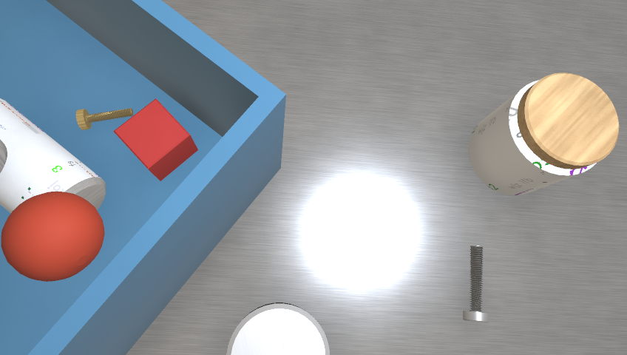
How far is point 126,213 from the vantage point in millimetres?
407

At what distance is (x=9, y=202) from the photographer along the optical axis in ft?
1.132

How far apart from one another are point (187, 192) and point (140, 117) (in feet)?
0.545

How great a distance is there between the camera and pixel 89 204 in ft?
1.056

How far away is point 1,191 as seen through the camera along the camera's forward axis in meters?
0.345

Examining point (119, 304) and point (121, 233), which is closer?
point (119, 304)

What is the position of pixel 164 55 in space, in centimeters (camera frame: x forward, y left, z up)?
(33.1, 11.2, 9.1)

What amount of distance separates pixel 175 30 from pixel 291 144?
0.188 meters

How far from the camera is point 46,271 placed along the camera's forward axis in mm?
295

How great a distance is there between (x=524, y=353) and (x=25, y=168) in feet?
1.507

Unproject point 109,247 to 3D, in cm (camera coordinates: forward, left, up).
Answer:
(39.8, 18.4, -6.3)

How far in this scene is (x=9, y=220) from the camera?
0.295 meters

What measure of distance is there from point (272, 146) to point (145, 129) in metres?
0.125

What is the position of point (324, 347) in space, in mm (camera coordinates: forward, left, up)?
(364, -9, -140)

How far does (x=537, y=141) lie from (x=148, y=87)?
0.358 metres

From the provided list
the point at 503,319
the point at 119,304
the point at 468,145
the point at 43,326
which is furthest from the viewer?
the point at 468,145

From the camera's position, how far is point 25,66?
1.418 ft

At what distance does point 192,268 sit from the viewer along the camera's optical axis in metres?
0.384

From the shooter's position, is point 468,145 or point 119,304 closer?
point 119,304

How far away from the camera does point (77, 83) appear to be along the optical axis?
0.433 meters

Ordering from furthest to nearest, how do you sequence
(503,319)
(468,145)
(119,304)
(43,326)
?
1. (468,145)
2. (503,319)
3. (43,326)
4. (119,304)

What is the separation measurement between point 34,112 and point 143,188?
0.130 meters
